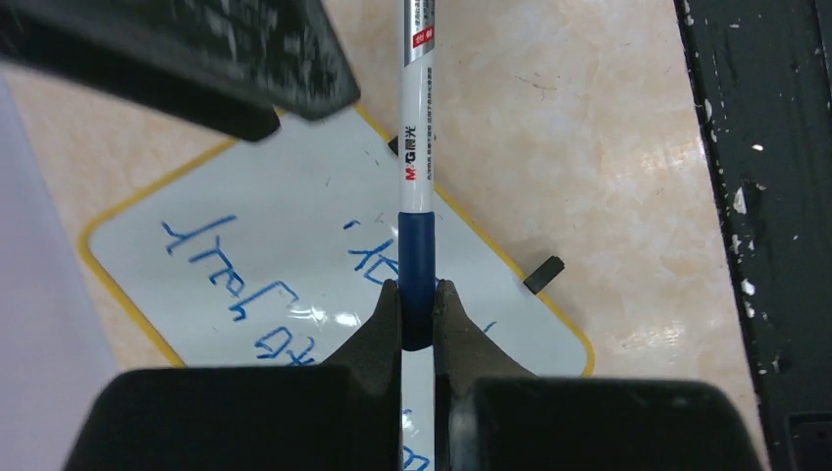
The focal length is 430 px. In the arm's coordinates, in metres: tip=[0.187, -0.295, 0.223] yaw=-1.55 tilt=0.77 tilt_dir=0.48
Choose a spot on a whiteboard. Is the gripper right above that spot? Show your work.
Whiteboard: pixel (246, 255)
Spot straight below the gripper: (527, 212)
Gap right in the image ≈ -0.153 m
Gap up in the image ≈ -0.018 m
Image right, in the arm's axes = (cos(yaw), sin(yaw)) = (cos(-1.55), sin(-1.55)) = (0.021, -1.000)
Image up, in the arm's axes = (-sin(yaw), cos(yaw)) = (1.000, 0.021)
Move = gap right × image right + gap up × image up = -0.153 × (0.021, -1.000) + (-0.018) × (1.000, 0.021) = (-0.021, 0.153) m
Target = tip + move = (0.187, -0.295) + (-0.021, 0.153) = (0.166, -0.142) m
Distance to move = √((-0.021)² + 0.153²) = 0.154 m
Lined up (within 0.02 m)? 0.154 ≥ 0.02, so no
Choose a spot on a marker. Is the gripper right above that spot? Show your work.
Marker: pixel (417, 245)
Spot straight below the gripper: (527, 212)
Gap right in the image ≈ 0.006 m, after correcting for the viewing angle (in raw pixels, the point is left of the landing spot)
Gap up in the image ≈ 0.021 m, after correcting for the viewing angle (in raw pixels, the point is below the landing spot)
Image right, in the arm's axes = (cos(yaw), sin(yaw)) = (cos(-1.55), sin(-1.55)) = (0.021, -1.000)
Image up, in the arm's axes = (-sin(yaw), cos(yaw)) = (1.000, 0.021)
Move = gap right × image right + gap up × image up = 0.006 × (0.021, -1.000) + 0.021 × (1.000, 0.021) = (0.021, -0.006) m
Target = tip + move = (0.187, -0.295) + (0.021, -0.006) = (0.208, -0.301) m
Distance to move = √(0.021² + (-0.006)²) = 0.022 m
Lined up (within 0.02 m)? 0.022 ≥ 0.02, so no
